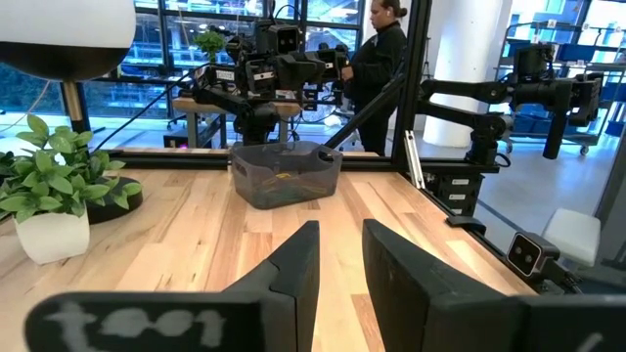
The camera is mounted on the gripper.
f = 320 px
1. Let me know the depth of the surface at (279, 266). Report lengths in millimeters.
72
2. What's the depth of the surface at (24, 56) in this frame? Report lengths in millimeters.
380
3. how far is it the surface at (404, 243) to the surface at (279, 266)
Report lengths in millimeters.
35
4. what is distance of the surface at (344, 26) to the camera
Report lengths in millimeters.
3729
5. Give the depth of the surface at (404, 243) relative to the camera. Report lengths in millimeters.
85
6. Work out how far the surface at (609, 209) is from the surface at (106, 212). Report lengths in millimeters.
1514
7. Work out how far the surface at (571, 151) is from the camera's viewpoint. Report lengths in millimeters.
4670
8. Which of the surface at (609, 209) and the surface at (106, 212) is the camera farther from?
surface at (609, 209)
